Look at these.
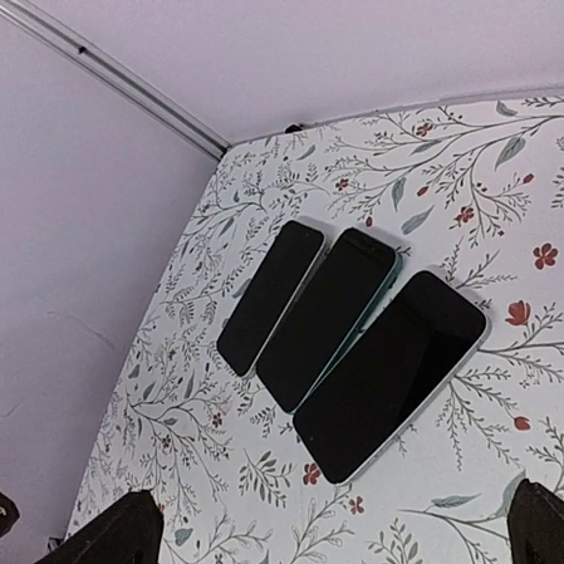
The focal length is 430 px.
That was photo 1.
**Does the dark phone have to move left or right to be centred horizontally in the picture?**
Left.

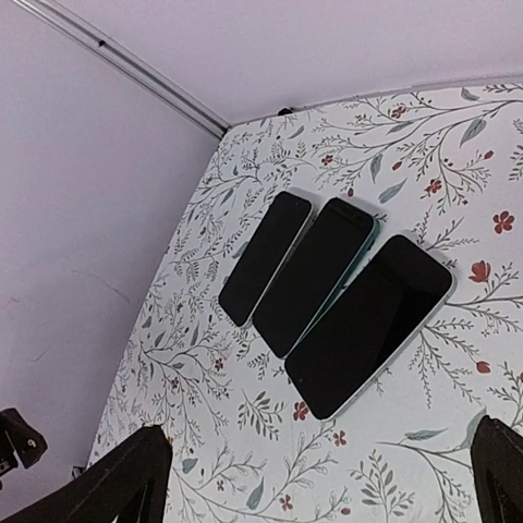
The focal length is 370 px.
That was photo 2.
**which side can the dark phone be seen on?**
Right.

